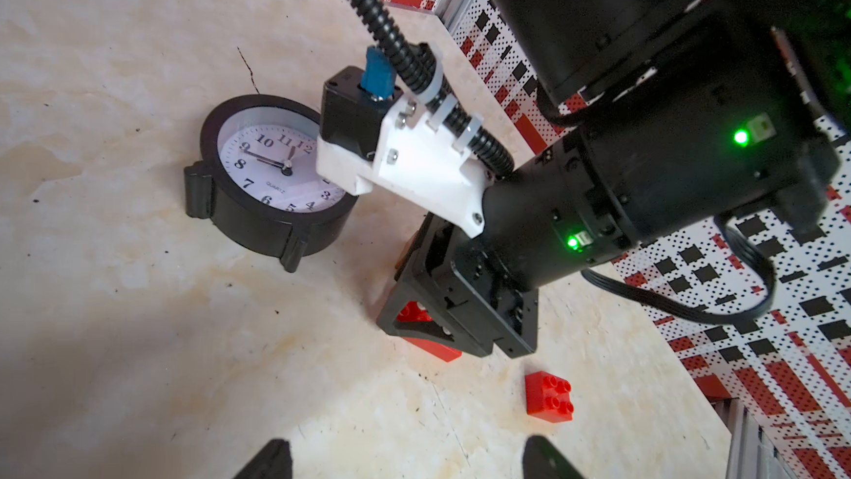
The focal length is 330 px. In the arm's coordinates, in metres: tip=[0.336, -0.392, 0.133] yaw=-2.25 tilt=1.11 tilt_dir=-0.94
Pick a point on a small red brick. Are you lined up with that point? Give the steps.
Small red brick: pixel (548, 394)
Going straight down, the gripper lands at: (305, 476)
Gap right in the picture ≈ 0.186 m
Gap up in the picture ≈ 0.058 m
Picture right, in the arm's axes = (cos(yaw), sin(yaw)) = (cos(-2.25), sin(-2.25)) = (-0.628, -0.778)
Picture up, in the arm's axes = (-sin(yaw), cos(yaw)) = (0.778, -0.628)
Move = gap right × picture right + gap up × picture up = 0.186 × (-0.628, -0.778) + 0.058 × (0.778, -0.628) = (-0.072, -0.181) m
New position = tip + move = (0.336, -0.392) + (-0.072, -0.181) = (0.264, -0.573) m
Distance to move = √((-0.072)² + (-0.181)²) = 0.195 m
Lined up (within 0.02 m)? 0.195 ≥ 0.02, so no
